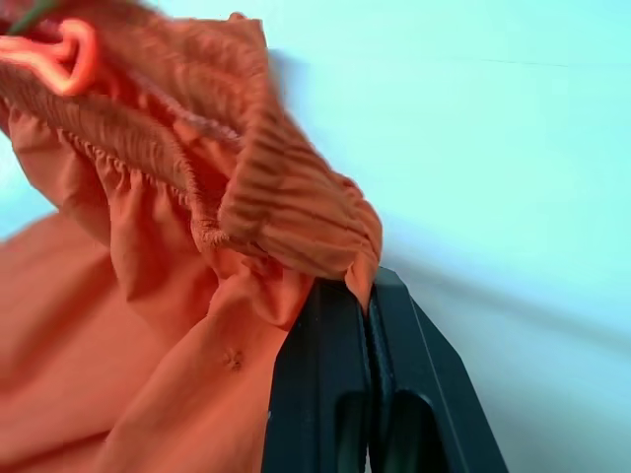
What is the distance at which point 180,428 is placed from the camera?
9.2 centimetres

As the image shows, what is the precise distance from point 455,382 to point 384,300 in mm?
18

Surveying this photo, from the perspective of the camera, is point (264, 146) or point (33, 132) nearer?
point (264, 146)

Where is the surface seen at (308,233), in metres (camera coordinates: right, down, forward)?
(0.000, -0.001, 0.075)

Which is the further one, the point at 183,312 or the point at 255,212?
the point at 183,312

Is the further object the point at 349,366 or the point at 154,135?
the point at 154,135

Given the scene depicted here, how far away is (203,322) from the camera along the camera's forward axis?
0.097 meters

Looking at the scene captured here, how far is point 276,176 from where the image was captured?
7.6 cm

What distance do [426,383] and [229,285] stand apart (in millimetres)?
57

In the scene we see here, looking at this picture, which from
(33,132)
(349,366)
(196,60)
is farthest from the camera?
(33,132)

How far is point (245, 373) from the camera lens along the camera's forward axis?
0.096m

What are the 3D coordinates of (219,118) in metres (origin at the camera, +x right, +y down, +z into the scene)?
(-0.021, -0.028, 0.090)

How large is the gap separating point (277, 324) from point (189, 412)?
0.099 ft

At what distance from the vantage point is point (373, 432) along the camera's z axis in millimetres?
62

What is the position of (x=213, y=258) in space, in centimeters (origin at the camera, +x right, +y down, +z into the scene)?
(-2.6, 0.6, 10.2)

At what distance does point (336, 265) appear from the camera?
7.3cm

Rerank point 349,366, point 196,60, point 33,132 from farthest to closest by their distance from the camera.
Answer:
point 33,132, point 196,60, point 349,366

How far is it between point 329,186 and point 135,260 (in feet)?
0.230

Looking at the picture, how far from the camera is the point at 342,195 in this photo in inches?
3.11

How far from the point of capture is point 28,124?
123 millimetres

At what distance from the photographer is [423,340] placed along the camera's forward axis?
0.066 m

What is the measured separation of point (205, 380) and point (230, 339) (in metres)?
0.012
